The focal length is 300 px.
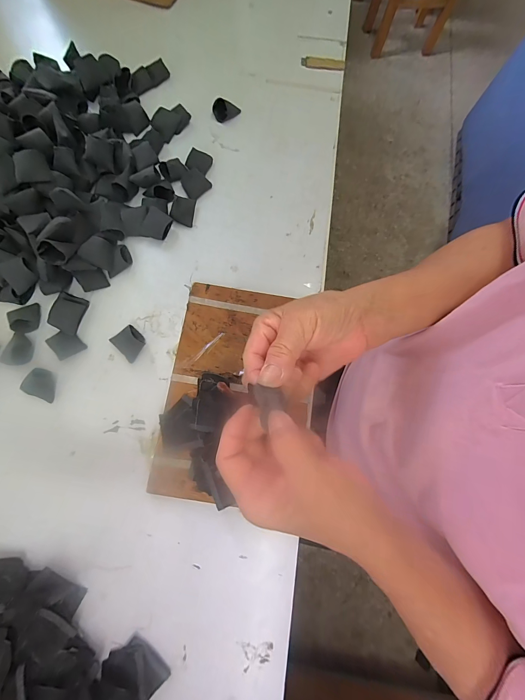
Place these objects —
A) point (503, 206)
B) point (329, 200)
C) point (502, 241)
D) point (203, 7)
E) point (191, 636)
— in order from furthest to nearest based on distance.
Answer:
point (503, 206) → point (203, 7) → point (329, 200) → point (191, 636) → point (502, 241)

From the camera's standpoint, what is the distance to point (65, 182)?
1.297 ft

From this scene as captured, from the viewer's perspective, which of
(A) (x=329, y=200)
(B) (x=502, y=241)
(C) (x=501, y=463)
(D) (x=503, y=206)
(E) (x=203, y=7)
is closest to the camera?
(C) (x=501, y=463)

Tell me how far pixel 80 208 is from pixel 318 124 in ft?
1.336

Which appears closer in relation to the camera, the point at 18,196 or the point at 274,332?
the point at 274,332

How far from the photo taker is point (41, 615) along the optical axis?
1.026 feet

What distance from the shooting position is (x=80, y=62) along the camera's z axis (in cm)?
43.7

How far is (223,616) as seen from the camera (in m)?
0.347

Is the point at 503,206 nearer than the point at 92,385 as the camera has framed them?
No

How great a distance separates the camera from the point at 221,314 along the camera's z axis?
41.0 centimetres

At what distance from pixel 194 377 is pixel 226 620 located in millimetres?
276

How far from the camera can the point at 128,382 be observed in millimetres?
393

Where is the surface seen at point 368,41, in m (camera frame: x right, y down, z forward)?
(0.525, -1.559, 1.532)

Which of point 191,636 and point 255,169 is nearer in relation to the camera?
point 191,636

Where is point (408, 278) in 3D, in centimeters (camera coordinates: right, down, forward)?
(12.3, -6.2, 26.5)

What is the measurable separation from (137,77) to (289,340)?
56.8cm

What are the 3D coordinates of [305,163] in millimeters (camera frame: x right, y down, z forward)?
(67, -306, 494)

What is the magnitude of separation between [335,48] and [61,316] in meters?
0.661

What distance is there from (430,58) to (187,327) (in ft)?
6.715

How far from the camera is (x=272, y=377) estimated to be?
0.683ft

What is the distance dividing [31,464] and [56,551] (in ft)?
0.343

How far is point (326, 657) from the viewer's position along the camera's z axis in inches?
36.74
